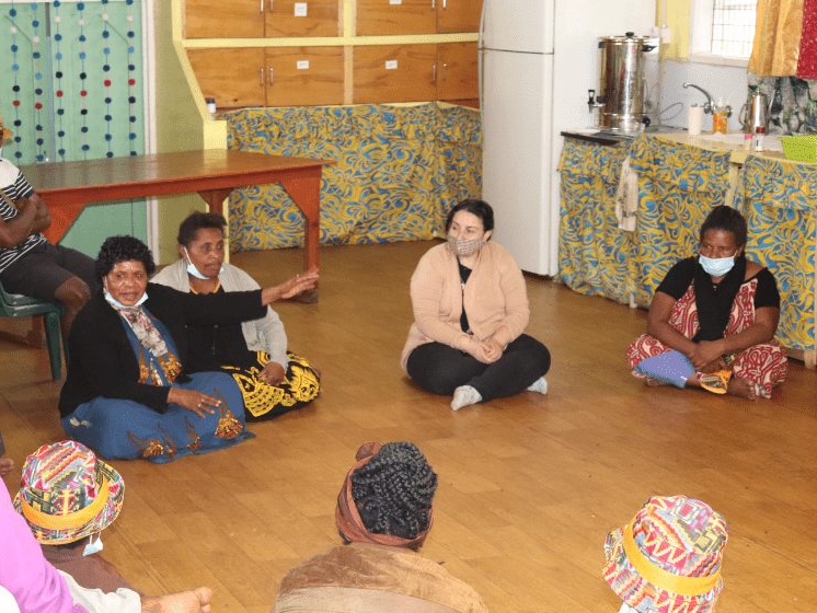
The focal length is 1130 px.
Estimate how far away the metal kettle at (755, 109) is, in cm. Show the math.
Edge pixels: (754, 90), (754, 133)
Physical size ≈ 20.4 cm
Size in pixels = 133 - 90 = 43 px
Depth = focal length · physical size / size in pixels = 1130 · 20.4 / 43 = 536.1 cm
